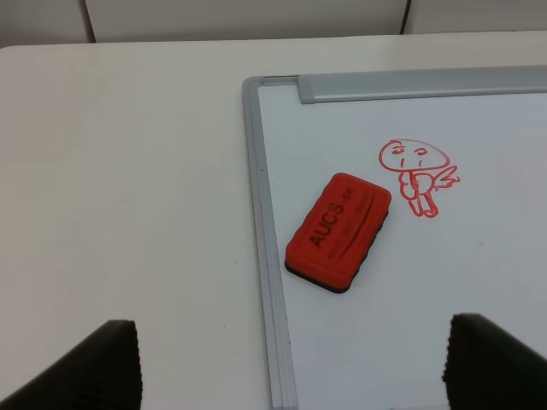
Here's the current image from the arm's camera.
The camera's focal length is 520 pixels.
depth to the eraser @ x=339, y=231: 43.0 cm
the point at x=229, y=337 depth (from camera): 39.2 cm
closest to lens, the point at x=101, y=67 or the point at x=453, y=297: the point at x=453, y=297
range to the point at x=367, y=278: 42.9 cm
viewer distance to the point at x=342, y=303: 41.2 cm
